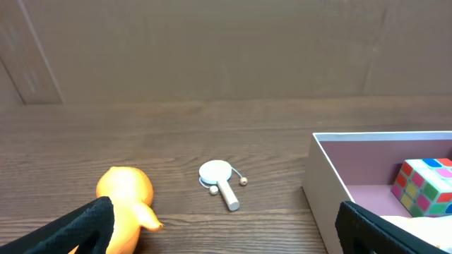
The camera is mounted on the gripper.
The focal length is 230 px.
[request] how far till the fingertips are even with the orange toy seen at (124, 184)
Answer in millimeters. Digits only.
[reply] 136
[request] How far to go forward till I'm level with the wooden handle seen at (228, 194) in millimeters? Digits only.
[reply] 164
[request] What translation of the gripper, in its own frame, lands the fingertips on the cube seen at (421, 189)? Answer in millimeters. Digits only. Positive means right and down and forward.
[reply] 231, 113, 141
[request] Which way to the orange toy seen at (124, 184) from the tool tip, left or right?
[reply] left
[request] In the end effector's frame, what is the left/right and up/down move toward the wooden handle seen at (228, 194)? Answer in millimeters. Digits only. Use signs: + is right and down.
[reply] 1, 141
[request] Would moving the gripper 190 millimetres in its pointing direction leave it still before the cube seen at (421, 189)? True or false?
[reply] False.
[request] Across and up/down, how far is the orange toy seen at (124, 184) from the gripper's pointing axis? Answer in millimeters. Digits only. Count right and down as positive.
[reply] -118, 102
